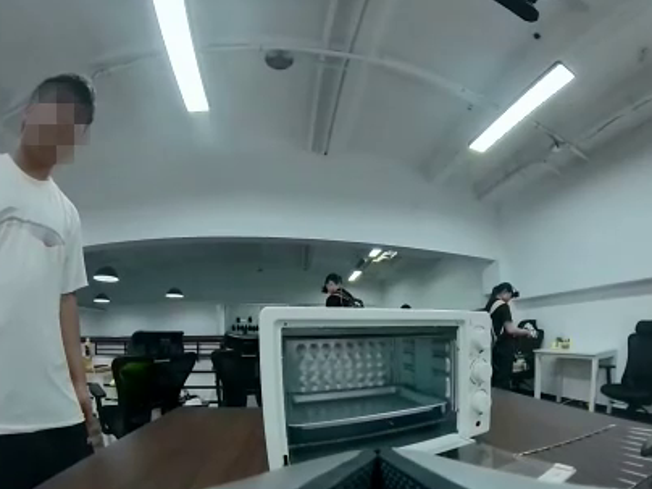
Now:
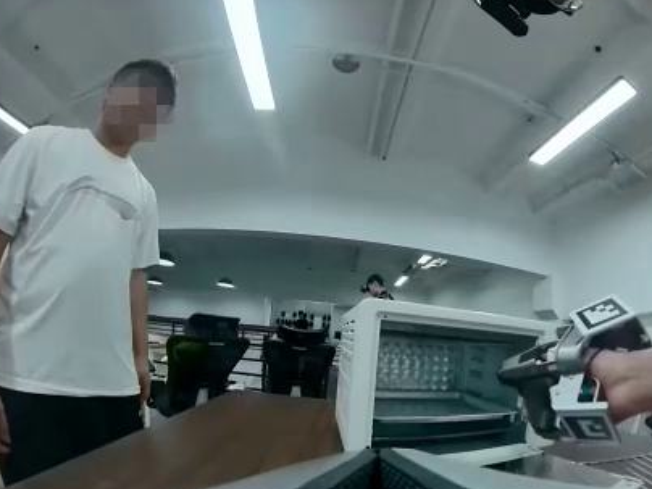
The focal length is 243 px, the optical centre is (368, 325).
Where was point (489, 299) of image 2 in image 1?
[440, 287]
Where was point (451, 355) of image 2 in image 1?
[384, 351]
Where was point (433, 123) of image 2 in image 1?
[373, 116]
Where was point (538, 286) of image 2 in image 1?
[486, 271]
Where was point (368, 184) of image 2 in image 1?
[311, 181]
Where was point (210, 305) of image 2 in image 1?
[160, 319]
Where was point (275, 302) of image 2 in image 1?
[228, 309]
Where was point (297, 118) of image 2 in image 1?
[232, 118]
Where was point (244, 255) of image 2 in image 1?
[190, 264]
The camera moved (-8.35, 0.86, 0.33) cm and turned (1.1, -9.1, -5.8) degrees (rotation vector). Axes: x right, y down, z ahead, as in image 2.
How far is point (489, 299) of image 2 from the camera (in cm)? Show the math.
Same point in image 1: (440, 287)
Lens distortion: too large to triangulate
Depth: about 432.0 cm
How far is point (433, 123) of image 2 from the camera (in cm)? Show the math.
Same point in image 1: (373, 116)
Lens distortion: too large to triangulate
Depth: about 235.4 cm
